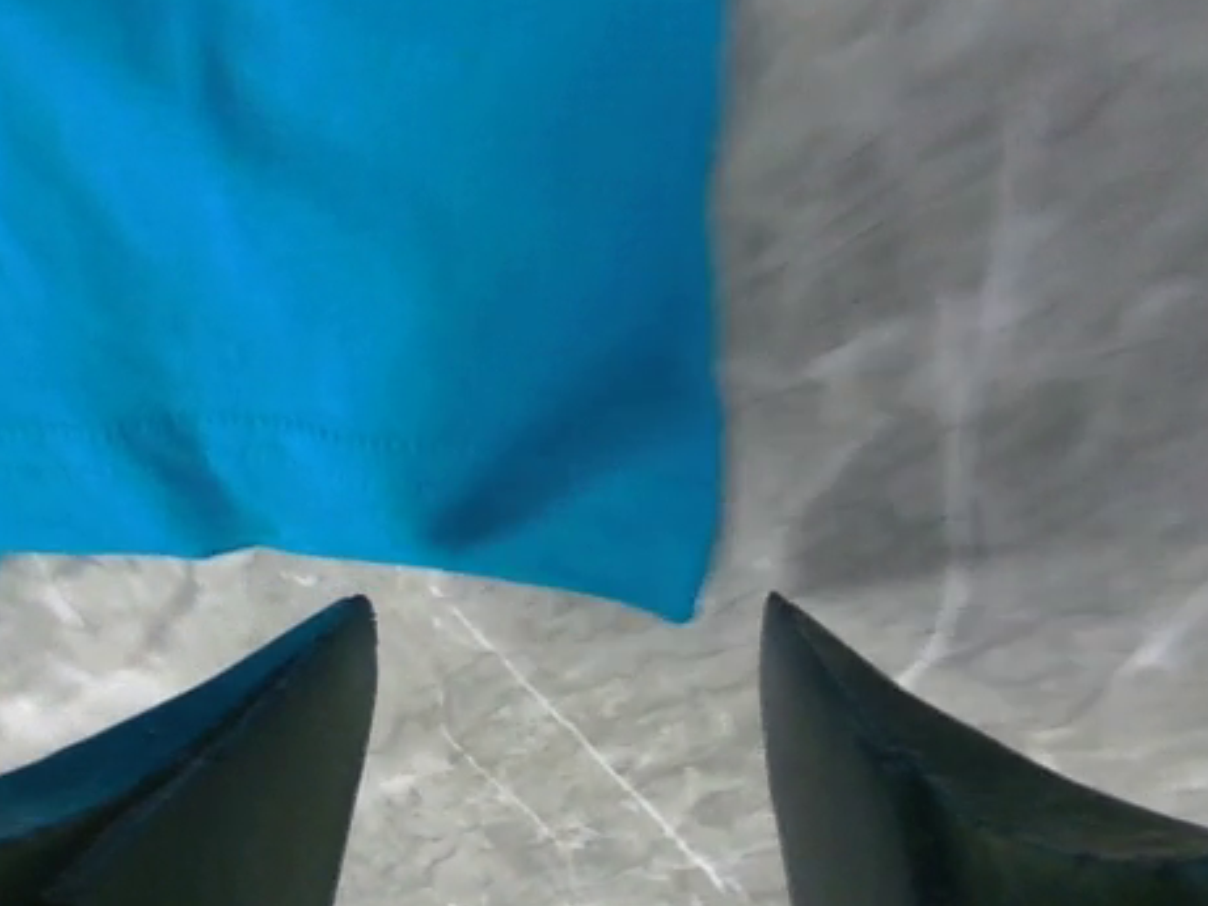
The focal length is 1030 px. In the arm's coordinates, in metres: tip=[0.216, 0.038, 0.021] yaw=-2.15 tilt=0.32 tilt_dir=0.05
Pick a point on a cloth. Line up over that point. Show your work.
Cloth: pixel (203, 216)
Where the gripper would land: (581, 572)
Offset right in the picture ≈ -0.049 m
Offset up in the picture ≈ 0.054 m
Picture right, in the arm's axes = (cos(yaw), sin(yaw)) = (cos(-2.15), sin(-2.15)) = (-0.547, -0.837)
Picture up, in the arm's axes = (-sin(yaw), cos(yaw)) = (0.837, -0.547)
Move = offset right · picture right + offset up · picture up = -0.049 · (-0.547, -0.837) + 0.054 · (0.837, -0.547) = (0.072, 0.011) m
Target = tip + move = (0.216, 0.038) + (0.072, 0.011) = (0.288, 0.049) m
Distance to move = √(0.072² + 0.011²) = 0.073 m
Lined up before the move (within 0.02 m)? 0.073 ≥ 0.02, so no
